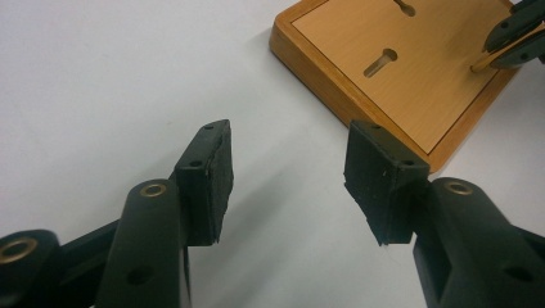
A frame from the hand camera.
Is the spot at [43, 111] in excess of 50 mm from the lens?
yes
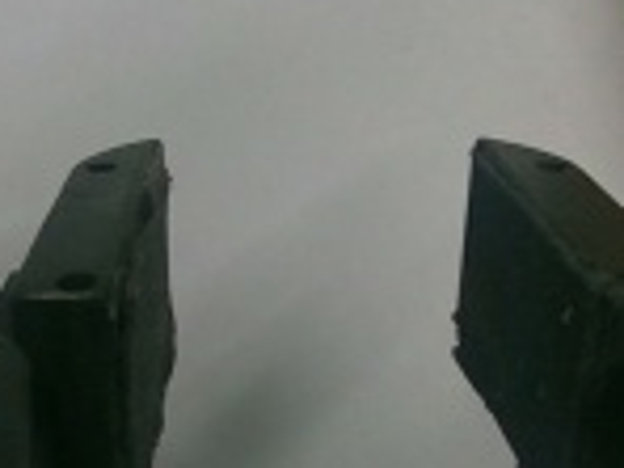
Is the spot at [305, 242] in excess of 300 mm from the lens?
no
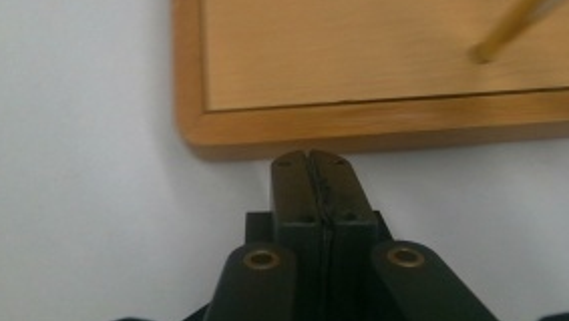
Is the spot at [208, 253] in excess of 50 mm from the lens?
yes
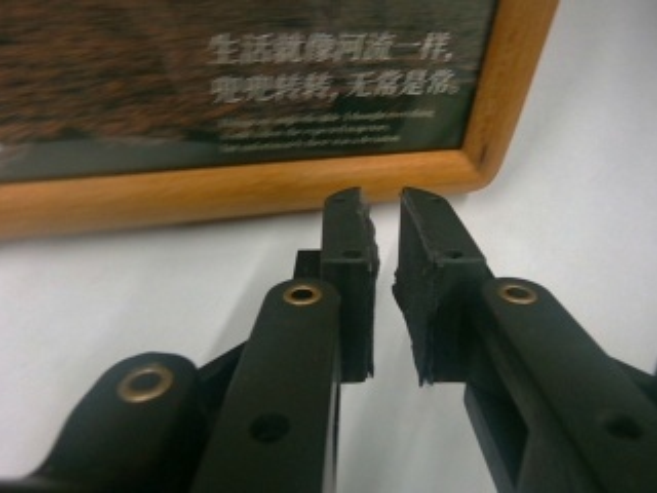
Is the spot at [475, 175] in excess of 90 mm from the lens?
yes
